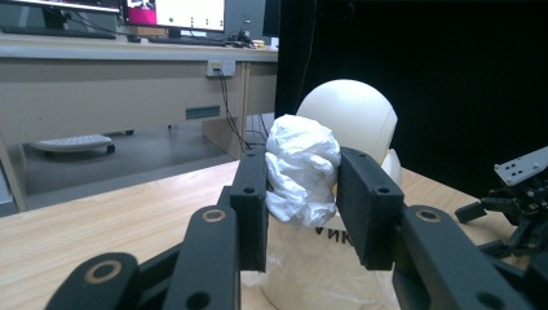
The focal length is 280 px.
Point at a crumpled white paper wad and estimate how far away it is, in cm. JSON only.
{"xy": [300, 168], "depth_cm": 9.6}
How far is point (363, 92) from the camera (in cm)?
23.9
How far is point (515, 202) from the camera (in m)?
0.40
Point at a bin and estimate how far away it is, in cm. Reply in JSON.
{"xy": [349, 114], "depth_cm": 23.8}
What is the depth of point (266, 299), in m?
0.30
